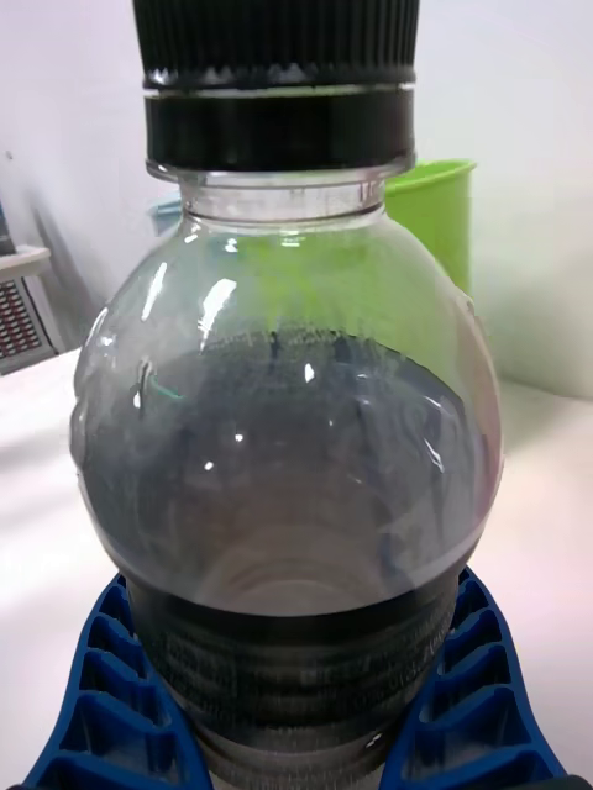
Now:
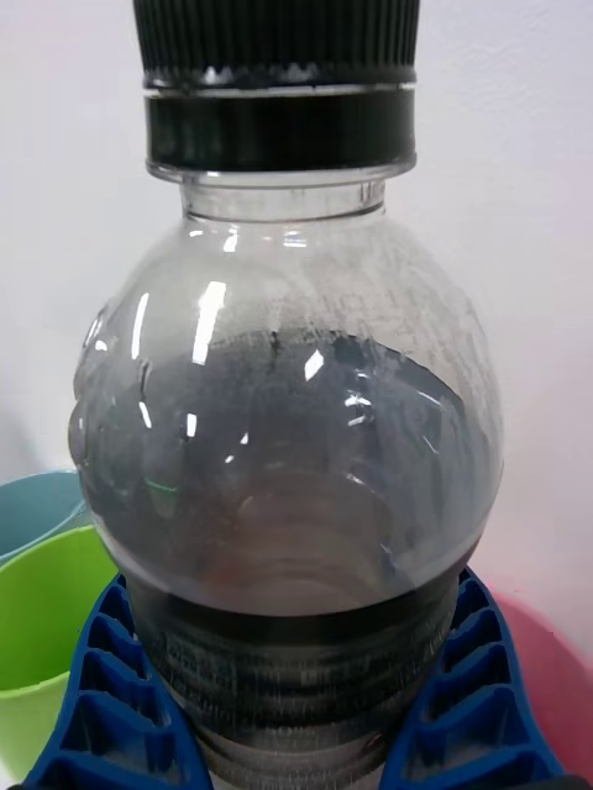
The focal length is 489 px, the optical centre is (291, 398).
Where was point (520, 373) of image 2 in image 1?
out of view
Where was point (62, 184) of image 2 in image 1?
out of view
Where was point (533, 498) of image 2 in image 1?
out of view
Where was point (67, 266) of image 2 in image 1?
out of view
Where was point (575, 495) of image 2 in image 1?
out of view
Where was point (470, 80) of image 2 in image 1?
out of view
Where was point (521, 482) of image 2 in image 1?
out of view
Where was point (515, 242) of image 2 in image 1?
out of view
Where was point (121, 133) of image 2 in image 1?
out of view
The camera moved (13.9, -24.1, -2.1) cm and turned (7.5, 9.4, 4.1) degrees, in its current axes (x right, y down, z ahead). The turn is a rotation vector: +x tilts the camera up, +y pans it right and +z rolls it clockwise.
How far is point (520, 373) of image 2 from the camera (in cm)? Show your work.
Match in image 1: out of view, so can't triangulate
Depth ≈ 25.9 cm
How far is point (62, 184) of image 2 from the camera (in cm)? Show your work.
Match in image 1: out of view, so can't triangulate
Depth ≈ 49.2 cm
